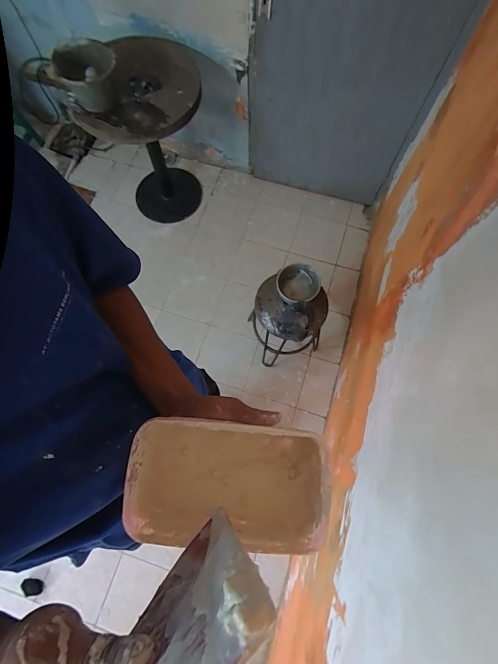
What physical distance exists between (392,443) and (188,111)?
4.637ft

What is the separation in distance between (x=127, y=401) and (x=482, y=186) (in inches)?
35.14

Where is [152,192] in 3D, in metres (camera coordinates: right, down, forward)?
(-0.612, -0.890, 2.141)

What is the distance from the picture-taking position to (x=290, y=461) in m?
0.377

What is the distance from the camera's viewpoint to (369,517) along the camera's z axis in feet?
2.810

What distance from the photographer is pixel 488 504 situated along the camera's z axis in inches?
18.93

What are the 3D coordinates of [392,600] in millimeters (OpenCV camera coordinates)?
(266, 497, 623)

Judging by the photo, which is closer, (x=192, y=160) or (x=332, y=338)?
(x=332, y=338)

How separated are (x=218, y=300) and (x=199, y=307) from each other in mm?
122

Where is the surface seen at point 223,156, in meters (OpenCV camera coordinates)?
(-0.156, -1.093, 2.090)

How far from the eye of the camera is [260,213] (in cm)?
210.0

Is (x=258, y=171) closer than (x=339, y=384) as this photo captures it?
No

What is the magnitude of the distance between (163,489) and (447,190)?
1191mm

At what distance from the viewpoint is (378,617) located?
25.46 inches

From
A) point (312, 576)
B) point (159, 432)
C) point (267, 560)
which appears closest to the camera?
point (159, 432)

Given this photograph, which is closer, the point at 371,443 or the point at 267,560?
the point at 371,443

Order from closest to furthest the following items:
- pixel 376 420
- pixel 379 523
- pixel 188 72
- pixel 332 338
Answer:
pixel 379 523 < pixel 376 420 < pixel 188 72 < pixel 332 338

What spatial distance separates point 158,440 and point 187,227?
1.927 meters

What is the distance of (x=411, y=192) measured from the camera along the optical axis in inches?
55.46

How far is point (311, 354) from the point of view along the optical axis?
187.7cm

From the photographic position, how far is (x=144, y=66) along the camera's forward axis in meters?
1.449

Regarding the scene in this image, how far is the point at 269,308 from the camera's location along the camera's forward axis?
4.930 feet

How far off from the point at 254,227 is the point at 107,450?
190.7cm
